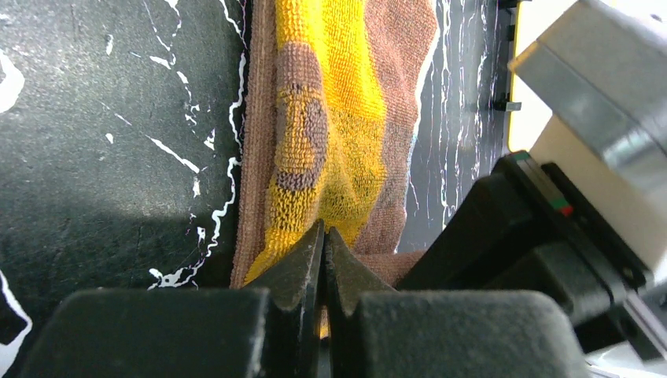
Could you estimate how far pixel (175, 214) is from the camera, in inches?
3.9 inches.

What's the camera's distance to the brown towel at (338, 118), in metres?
0.141 metres.

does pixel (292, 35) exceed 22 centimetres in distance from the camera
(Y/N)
N.

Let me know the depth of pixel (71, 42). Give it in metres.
0.075 metres.

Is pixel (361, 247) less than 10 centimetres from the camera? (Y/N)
N.

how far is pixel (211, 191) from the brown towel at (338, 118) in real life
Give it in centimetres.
6.1 centimetres.

